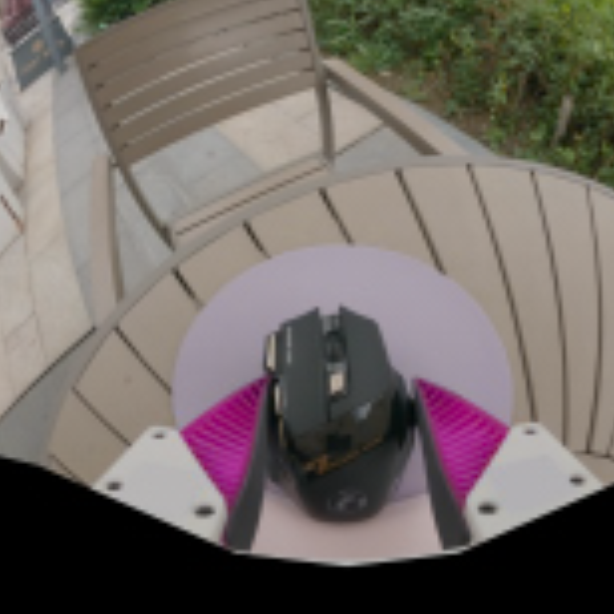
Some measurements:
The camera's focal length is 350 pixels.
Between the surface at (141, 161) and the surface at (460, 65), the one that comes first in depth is the surface at (460, 65).
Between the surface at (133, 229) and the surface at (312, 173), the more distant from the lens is the surface at (133, 229).
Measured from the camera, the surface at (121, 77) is 0.48 meters away.
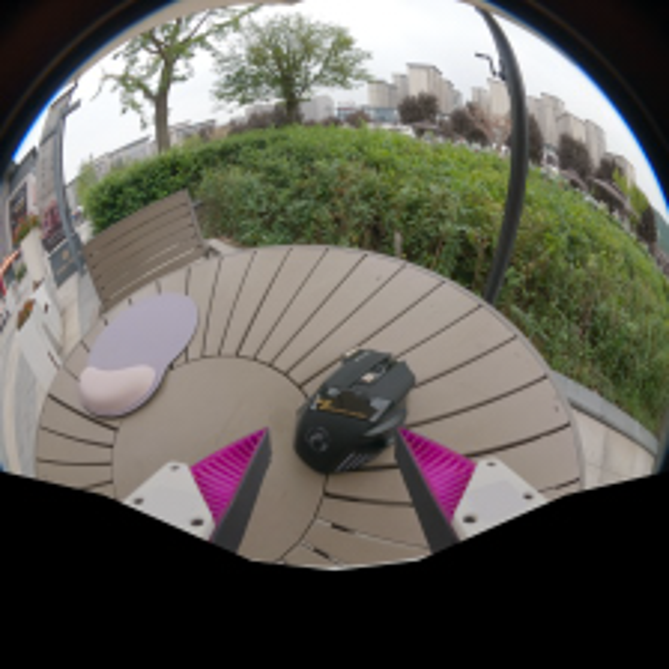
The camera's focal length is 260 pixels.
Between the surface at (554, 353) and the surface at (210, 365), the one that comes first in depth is the surface at (210, 365).
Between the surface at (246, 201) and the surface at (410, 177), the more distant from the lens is the surface at (246, 201).
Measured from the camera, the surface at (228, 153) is 2.67 meters away.
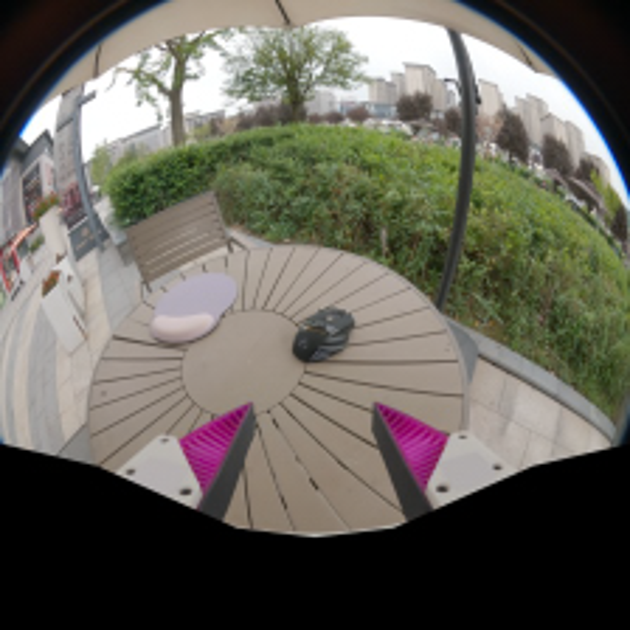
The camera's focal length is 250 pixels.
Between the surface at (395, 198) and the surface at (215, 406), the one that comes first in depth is the surface at (215, 406).
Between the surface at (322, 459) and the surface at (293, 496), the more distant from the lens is the surface at (322, 459).
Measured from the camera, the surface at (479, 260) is 1.29 meters away.
